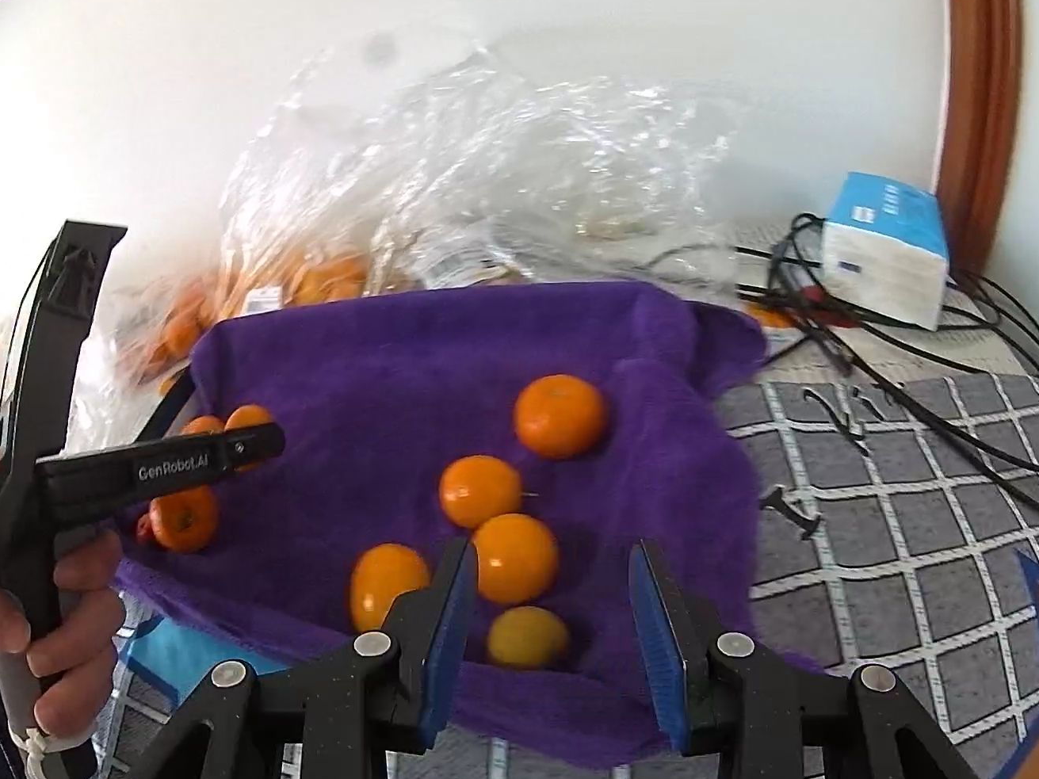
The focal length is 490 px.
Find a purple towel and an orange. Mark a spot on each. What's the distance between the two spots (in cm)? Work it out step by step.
Purple towel: pixel (383, 391), depth ≈ 27.4 cm
Orange: pixel (479, 487), depth ≈ 19.1 cm
Offset across the image ≈ 8.4 cm
Depth offset = 27.4 - 19.1 = 8.3 cm
Total distance = sqrt(offset across the image^2 + depth offset^2) = sqrt(8.4^2 + 8.3^2) = 11.8 cm
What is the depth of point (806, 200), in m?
0.367
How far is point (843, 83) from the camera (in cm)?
28.3
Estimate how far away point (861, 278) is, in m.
0.262
